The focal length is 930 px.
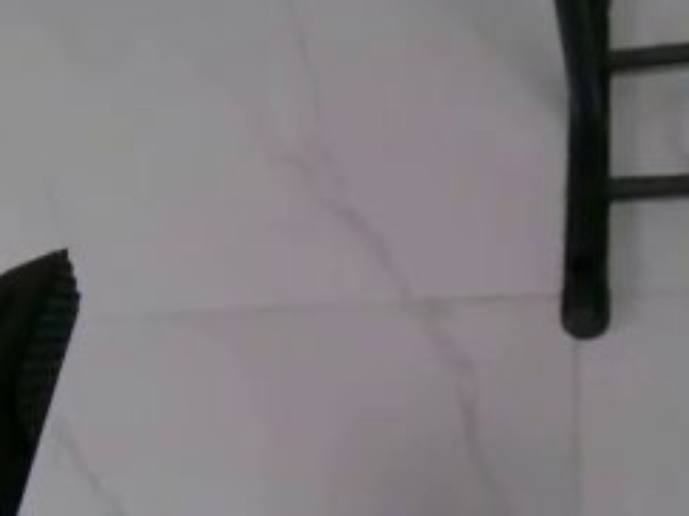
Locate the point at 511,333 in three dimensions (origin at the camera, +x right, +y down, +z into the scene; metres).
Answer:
(0.146, 0.066, 0.796)

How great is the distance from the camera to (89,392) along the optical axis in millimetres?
889

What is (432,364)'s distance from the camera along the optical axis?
80.4 centimetres

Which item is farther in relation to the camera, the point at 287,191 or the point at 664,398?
the point at 287,191

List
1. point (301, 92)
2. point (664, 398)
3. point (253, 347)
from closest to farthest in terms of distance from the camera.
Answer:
point (664, 398), point (253, 347), point (301, 92)

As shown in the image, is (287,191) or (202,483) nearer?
(202,483)

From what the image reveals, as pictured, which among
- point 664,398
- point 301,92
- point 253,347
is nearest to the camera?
point 664,398

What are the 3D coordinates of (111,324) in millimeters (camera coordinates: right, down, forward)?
(-231, 67, 924)

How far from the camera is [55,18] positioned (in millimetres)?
1170

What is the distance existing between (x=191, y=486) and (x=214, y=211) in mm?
287

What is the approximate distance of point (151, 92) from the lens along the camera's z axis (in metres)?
1.064

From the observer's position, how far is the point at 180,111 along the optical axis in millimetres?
1037

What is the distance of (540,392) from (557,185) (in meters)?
0.202

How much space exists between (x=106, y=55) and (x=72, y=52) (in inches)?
2.04

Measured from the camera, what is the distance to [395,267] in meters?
0.861

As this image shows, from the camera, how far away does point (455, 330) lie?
2.667ft

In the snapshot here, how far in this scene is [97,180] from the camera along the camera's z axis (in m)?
1.024

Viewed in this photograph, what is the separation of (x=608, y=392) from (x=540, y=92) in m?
0.317

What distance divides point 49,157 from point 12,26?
0.768 ft

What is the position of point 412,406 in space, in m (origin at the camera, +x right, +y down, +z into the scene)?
(0.059, 0.129, 0.791)

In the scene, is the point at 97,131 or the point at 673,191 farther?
the point at 97,131

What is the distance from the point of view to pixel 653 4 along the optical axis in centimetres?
92.1

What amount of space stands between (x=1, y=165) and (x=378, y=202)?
1.530 feet
